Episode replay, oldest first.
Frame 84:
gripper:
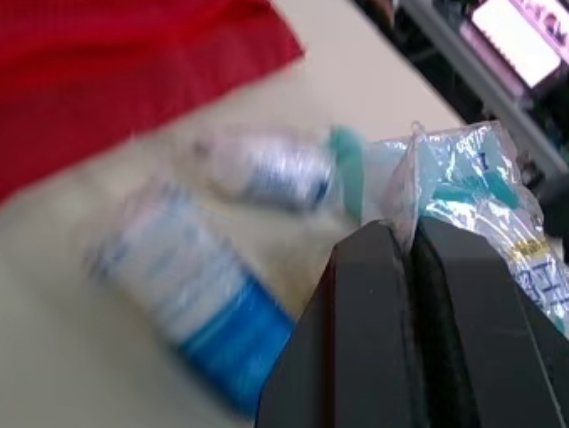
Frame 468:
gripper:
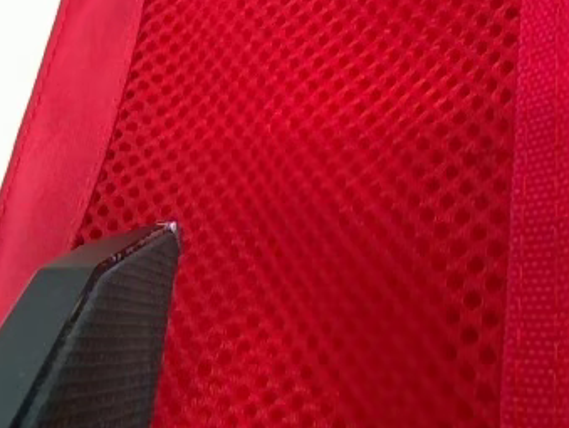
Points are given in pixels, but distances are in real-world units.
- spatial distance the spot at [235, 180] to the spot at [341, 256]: 3.1 centimetres
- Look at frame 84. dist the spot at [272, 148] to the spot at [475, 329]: 22.7 centimetres
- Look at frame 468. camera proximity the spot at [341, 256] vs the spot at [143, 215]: the spot at [341, 256]
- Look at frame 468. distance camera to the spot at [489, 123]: 10.5 centimetres
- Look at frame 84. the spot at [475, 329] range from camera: 6.7 centimetres
